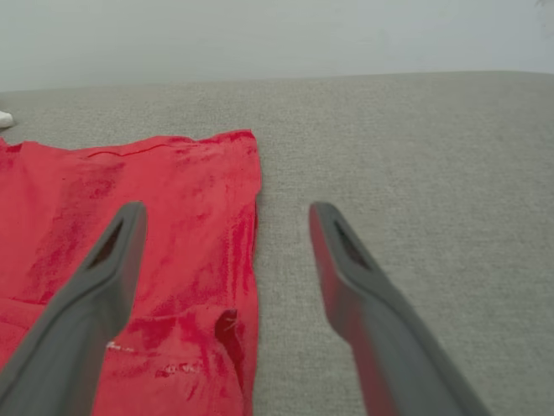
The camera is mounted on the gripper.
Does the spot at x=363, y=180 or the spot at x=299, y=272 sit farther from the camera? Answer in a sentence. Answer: The spot at x=363, y=180 is more distant.
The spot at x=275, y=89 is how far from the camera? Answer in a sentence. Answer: It's about 0.406 m away.
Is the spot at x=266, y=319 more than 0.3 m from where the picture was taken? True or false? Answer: False
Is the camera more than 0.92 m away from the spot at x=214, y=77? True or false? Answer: False
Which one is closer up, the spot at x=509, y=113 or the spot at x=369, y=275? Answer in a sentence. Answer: I'd say the spot at x=369, y=275.
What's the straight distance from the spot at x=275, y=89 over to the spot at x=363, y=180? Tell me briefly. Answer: Around 0.165 m.
